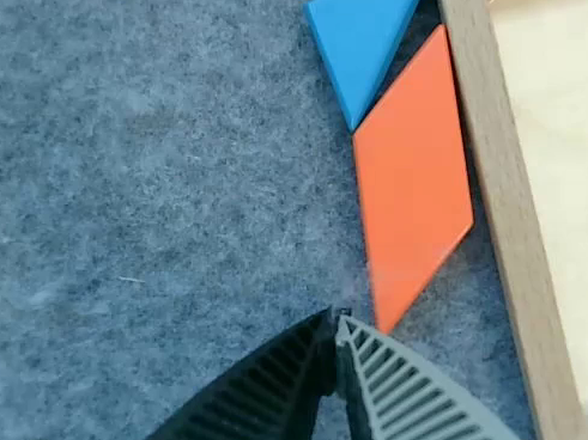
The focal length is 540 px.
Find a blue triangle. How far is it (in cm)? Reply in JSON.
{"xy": [359, 22], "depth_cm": 12.8}
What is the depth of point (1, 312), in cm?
14.0
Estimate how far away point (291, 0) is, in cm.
13.8
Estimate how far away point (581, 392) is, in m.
0.12
